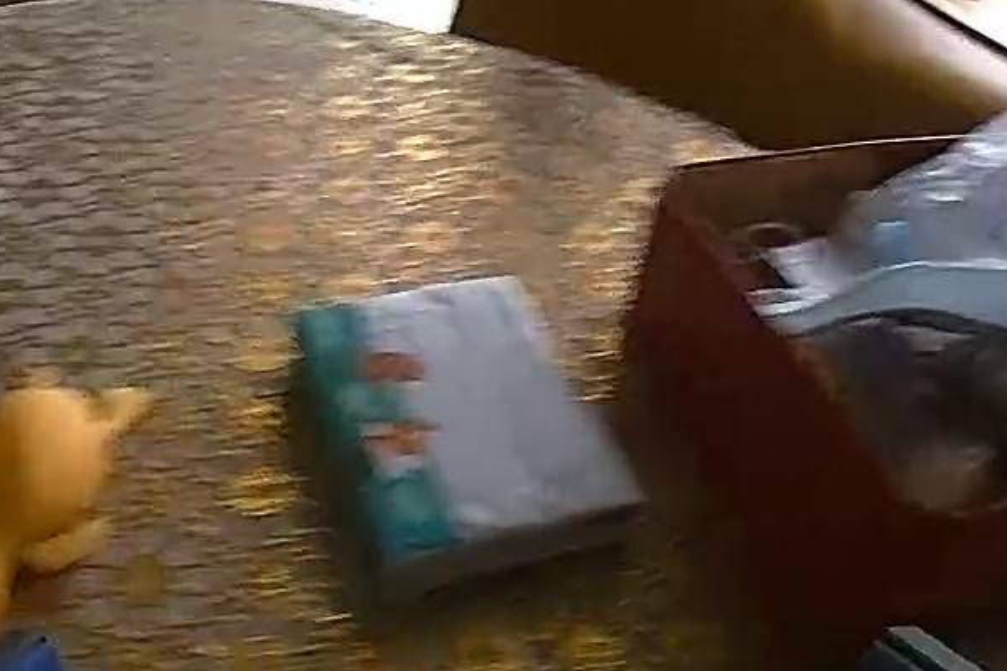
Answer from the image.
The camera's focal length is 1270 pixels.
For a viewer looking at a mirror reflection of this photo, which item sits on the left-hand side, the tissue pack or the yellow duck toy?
the tissue pack
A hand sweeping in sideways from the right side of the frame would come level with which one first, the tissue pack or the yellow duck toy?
the tissue pack
